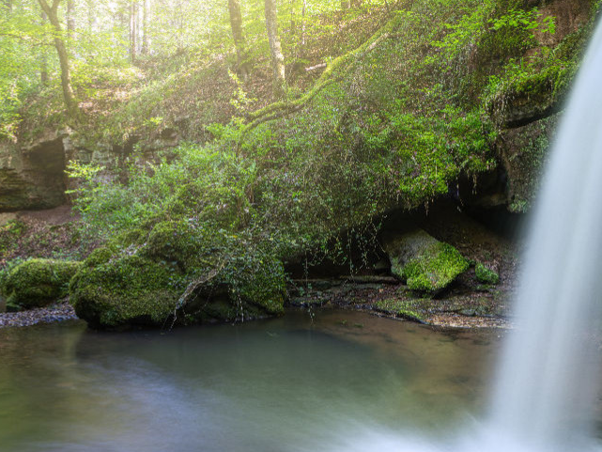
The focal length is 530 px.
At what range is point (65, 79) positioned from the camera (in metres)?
21.3

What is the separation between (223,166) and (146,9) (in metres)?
25.8

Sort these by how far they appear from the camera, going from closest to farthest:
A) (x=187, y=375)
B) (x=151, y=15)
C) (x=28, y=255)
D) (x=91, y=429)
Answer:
(x=91, y=429) → (x=187, y=375) → (x=28, y=255) → (x=151, y=15)

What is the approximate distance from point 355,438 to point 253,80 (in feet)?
52.1

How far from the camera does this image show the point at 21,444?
5268 mm

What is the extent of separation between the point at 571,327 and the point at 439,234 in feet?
15.1

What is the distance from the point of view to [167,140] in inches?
780

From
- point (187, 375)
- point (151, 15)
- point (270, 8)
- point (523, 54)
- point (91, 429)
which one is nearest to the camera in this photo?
point (91, 429)

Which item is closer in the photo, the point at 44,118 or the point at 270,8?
the point at 270,8

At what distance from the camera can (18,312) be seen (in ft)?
40.3

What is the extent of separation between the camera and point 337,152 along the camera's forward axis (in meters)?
11.7

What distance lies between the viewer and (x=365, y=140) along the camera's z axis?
1143 cm

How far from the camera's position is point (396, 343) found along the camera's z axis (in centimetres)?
848

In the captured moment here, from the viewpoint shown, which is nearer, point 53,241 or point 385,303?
point 385,303

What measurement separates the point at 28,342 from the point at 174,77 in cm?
1412

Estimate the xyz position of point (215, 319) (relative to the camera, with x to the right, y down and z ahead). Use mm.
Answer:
(-1657, 1879, 10670)

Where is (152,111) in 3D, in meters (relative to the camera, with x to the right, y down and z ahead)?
(-5.48, -4.29, 20.71)

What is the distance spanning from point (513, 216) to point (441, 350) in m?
5.12

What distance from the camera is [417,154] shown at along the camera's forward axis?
10834 millimetres

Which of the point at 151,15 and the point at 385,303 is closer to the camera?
the point at 385,303

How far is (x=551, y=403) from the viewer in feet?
19.1

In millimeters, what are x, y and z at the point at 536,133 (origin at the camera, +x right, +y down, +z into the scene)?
(4393, -1709, 9441)

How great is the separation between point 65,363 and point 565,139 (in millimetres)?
8770
